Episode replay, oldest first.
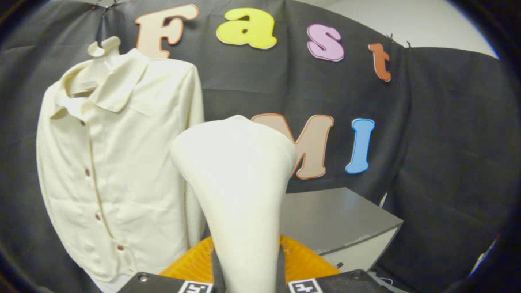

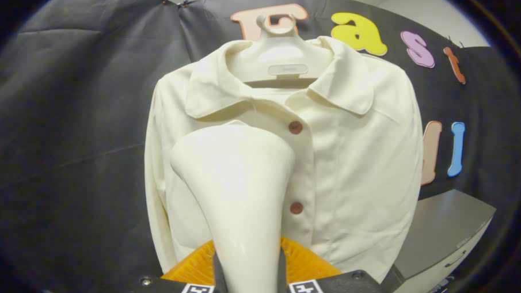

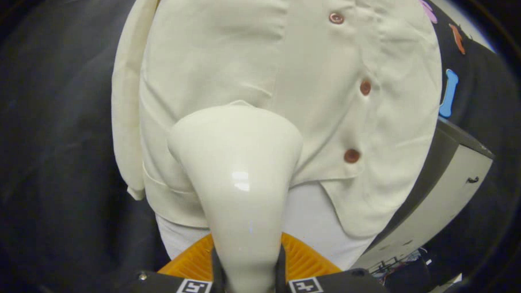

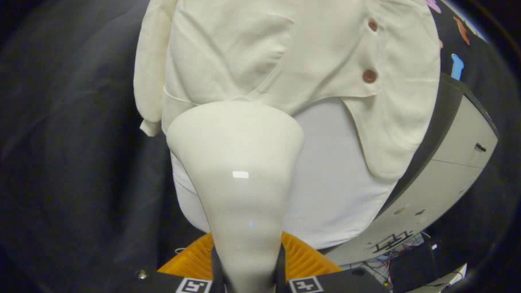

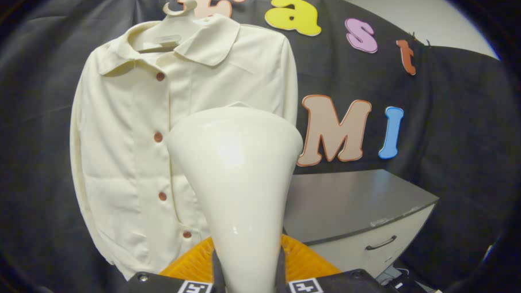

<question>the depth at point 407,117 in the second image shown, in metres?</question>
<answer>Roughly 0.198 meters</answer>
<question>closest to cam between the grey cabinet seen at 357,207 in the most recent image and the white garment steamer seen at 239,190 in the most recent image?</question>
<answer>The white garment steamer</answer>
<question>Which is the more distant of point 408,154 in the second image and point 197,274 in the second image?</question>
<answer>Point 408,154 in the second image</answer>
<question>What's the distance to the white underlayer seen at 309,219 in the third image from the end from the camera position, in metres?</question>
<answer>Roughly 0.211 meters</answer>
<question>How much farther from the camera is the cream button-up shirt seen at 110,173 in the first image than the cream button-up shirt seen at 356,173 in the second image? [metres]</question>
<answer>0.040 meters</answer>
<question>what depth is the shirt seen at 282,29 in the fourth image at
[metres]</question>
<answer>Roughly 0.158 meters</answer>
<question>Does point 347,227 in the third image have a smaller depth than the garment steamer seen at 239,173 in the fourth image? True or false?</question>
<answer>False</answer>
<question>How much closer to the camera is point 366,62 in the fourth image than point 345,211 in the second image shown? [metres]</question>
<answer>0.036 meters</answer>
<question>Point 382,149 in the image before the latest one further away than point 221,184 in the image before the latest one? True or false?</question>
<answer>True</answer>
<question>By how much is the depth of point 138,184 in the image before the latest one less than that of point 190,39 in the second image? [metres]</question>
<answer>0.181 meters</answer>
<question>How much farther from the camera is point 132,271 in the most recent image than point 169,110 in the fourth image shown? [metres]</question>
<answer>0.035 meters</answer>
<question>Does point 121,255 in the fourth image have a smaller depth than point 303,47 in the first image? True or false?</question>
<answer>True</answer>
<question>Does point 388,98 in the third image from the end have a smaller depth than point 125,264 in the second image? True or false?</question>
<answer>True</answer>
